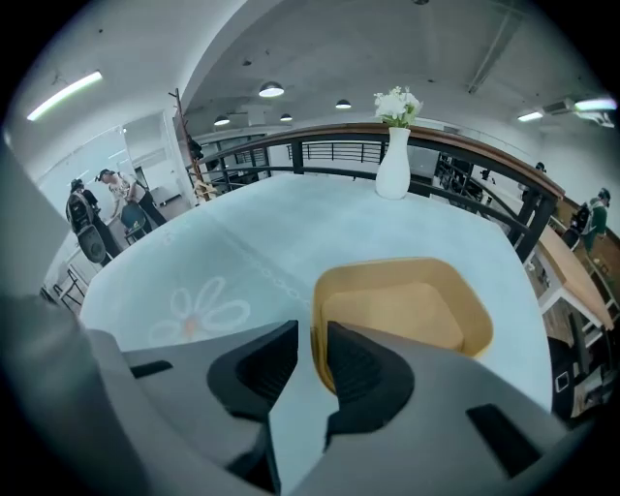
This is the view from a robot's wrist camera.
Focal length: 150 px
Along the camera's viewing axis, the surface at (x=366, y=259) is 21 centimeters out.
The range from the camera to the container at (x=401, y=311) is 13 centimeters.
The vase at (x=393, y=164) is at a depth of 34 centimeters.
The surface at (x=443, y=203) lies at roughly 38 centimeters from the camera.
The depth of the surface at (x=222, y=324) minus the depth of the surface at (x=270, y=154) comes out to -644 centimeters.
